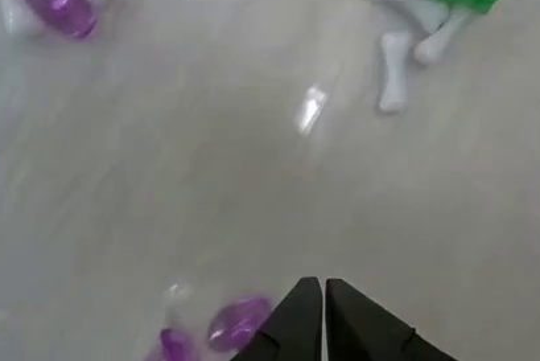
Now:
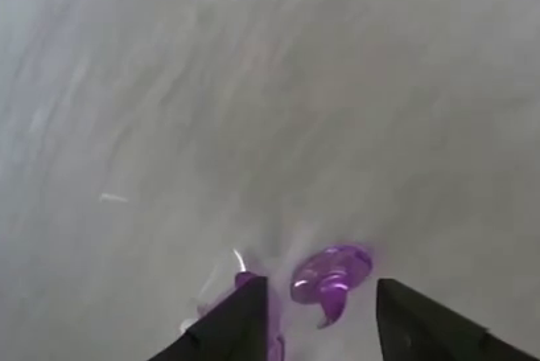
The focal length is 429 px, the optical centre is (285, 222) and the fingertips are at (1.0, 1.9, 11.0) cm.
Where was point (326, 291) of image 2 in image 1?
[236, 336]
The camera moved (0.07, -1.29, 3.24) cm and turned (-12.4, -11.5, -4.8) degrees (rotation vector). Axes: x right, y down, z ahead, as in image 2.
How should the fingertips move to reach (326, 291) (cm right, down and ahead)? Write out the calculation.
Same point in image 1: (236, 336)
Lens distortion: small
Corrected for the turn = (236, 336) rotated by (12.4, 11.5, 4.8) degrees = (318, 239)
Shift in y = 239 - 291 = -52 px
Pixels from centre = 239 - 222 = 17 px
Depth = (focal length * move down - pixels from centre * move ahead) / shift = (429 * (-1.29) - 17 * 3.24) / (-52) = (-553.41 - 55.08) / (-52) = -608.49 / (-52) = 11.7 cm
Right of the camera = (x - centre x) * depth / focal length = (326 - 285) * 11.7 / 429 = 1.1 cm
Down from the camera = (y - centre y) * depth / focal length = (291 - 222) * 11.7 / 429 = 1.9 cm
Offset = (right, down, depth) - fingertips = (1.1, 1.9, 11.7) - (1.0, 1.9, 11.0) = (0.1, 0.0, 0.7) cm
Would the fingertips close on that exact spot? maybe
